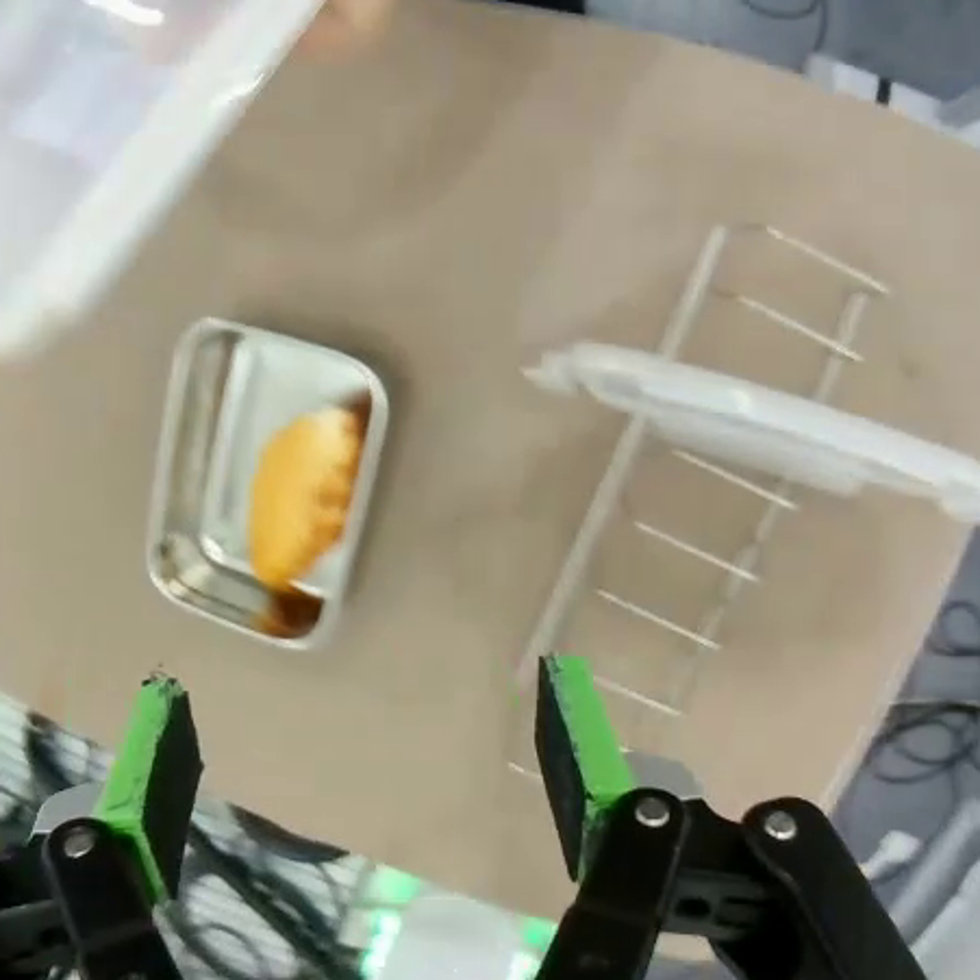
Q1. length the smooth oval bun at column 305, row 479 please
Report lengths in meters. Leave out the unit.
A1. 0.113

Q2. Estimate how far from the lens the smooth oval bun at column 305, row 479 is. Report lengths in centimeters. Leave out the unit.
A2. 45.3

